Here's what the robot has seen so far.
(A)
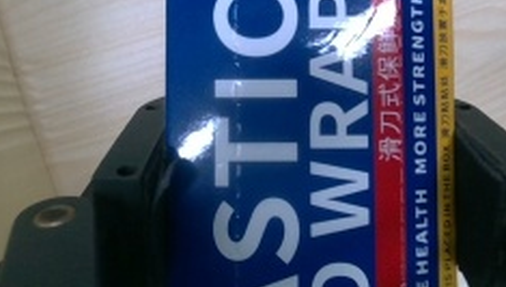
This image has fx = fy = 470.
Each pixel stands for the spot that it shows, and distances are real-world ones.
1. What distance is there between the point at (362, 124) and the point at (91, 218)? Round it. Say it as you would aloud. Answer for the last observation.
Two inches.
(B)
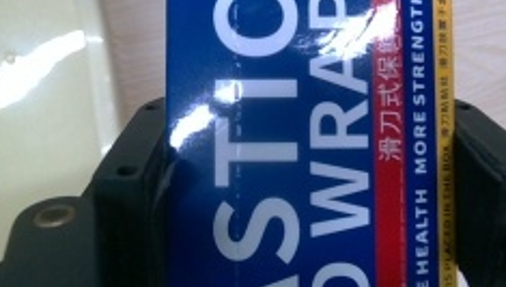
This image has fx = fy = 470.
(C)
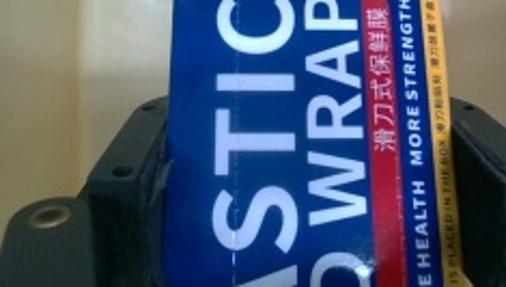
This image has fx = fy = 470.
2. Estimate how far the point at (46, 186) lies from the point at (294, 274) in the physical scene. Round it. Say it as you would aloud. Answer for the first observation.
Nine inches.
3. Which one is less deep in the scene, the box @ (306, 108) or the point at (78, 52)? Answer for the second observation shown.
The box @ (306, 108).
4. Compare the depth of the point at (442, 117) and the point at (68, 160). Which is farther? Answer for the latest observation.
The point at (68, 160).
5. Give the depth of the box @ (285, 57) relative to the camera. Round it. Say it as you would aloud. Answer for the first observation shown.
Three inches.
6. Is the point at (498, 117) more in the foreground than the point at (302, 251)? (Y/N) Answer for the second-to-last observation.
N.
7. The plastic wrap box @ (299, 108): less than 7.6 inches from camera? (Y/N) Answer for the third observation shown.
Y.
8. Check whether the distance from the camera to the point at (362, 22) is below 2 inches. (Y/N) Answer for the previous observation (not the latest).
N.
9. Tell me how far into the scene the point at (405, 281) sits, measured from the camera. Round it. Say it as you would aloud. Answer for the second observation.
Three inches.
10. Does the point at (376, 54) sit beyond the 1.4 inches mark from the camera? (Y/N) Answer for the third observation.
Y.
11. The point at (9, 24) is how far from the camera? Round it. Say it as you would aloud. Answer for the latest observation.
Six inches.
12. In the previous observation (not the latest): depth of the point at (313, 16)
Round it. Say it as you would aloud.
Three inches.
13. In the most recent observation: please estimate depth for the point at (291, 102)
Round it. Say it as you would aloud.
Three inches.
